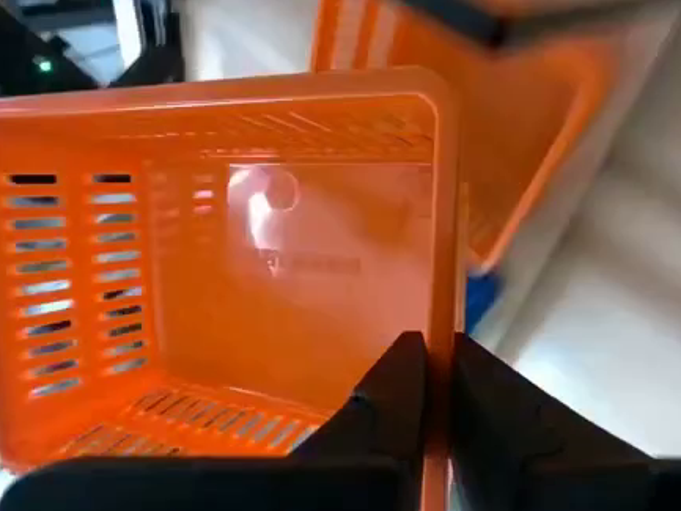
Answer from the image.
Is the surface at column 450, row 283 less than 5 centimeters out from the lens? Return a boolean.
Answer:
false
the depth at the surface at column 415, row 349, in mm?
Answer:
91 millimeters
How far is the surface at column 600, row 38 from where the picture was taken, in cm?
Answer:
22.9 centimeters
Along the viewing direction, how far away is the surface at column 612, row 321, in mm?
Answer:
315 millimeters
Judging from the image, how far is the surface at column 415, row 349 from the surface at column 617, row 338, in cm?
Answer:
28.5 centimeters
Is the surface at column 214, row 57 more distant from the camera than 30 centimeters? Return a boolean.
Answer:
true
